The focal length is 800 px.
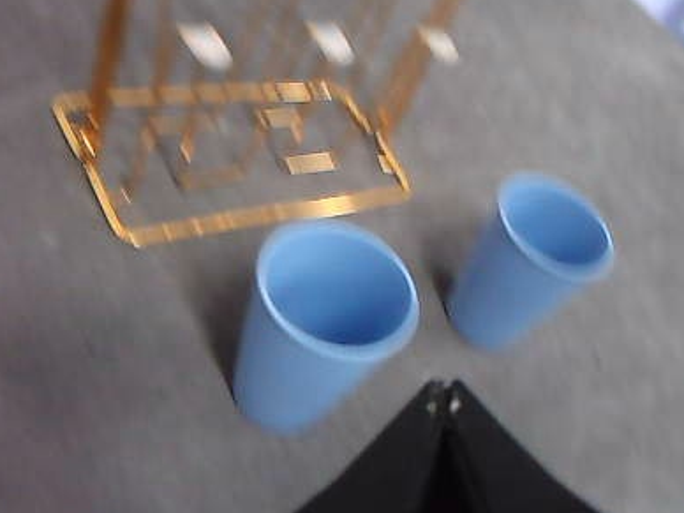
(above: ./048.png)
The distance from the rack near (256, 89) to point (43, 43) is 0.151m.
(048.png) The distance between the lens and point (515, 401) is 0.532m.
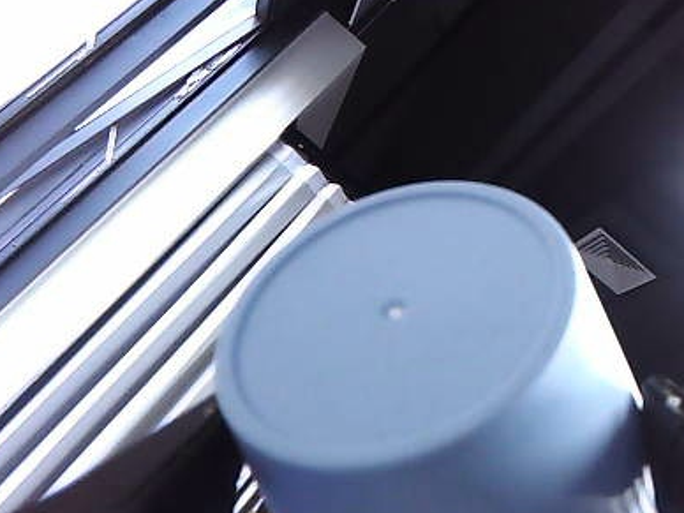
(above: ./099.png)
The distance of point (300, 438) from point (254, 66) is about 3.050m.
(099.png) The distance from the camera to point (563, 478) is 0.103m.
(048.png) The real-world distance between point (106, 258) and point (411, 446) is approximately 0.427m.
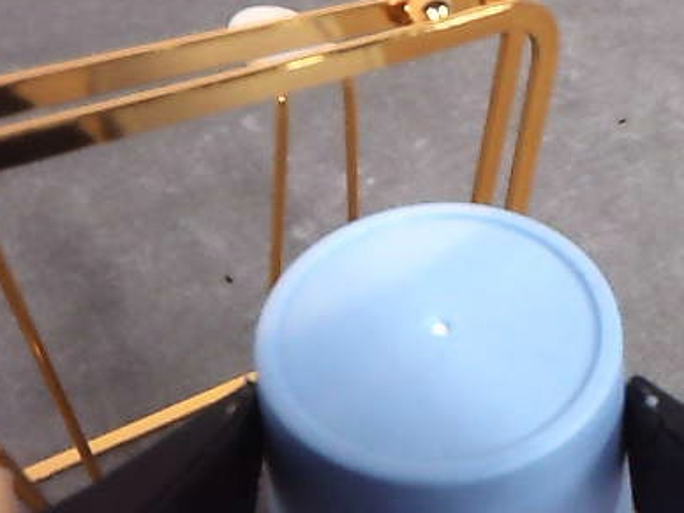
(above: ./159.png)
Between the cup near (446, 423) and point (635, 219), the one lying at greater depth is point (635, 219).
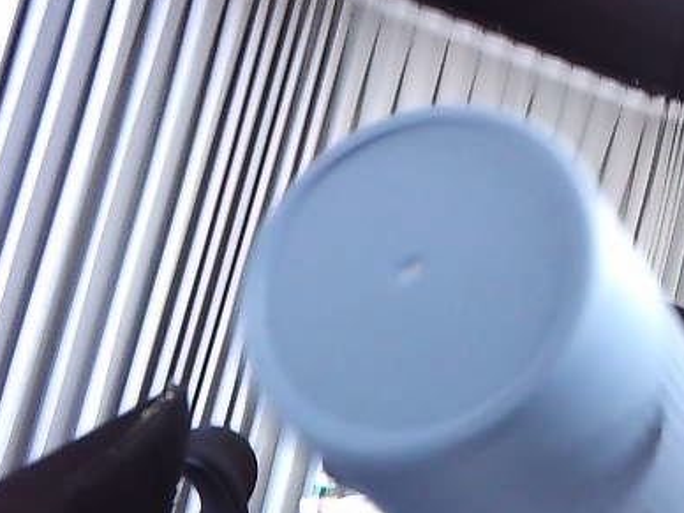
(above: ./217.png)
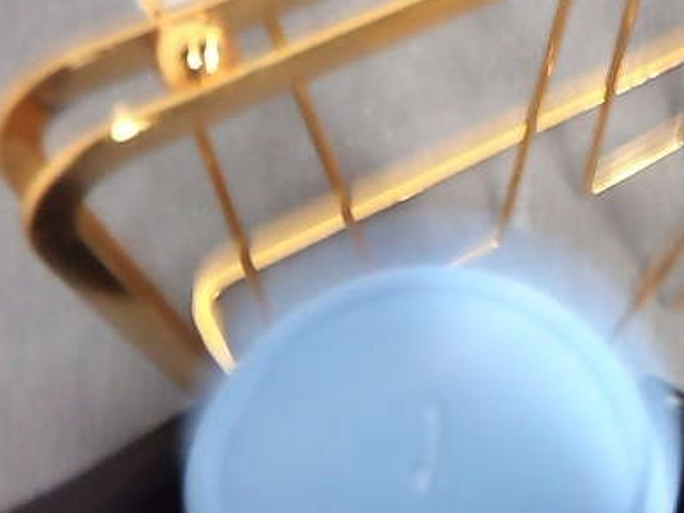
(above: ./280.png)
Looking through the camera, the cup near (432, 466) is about 0.087m away.
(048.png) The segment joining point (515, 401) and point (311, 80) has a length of 0.318m.
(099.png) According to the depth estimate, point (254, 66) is 3.047m from the camera.
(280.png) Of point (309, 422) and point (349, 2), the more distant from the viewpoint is point (349, 2).
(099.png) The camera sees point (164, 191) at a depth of 2.942m.
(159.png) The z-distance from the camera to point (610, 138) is 0.413m.
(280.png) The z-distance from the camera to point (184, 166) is 0.305m.
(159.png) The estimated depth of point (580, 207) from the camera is 0.373m.
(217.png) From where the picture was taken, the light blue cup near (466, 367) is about 0.112m away.
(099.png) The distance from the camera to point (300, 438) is 0.104m.
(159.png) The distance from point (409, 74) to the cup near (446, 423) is 0.377m.
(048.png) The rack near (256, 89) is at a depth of 0.647m.
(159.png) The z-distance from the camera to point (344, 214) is 0.371m.
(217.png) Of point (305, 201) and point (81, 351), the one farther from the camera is point (81, 351).
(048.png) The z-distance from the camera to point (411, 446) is 0.105m.
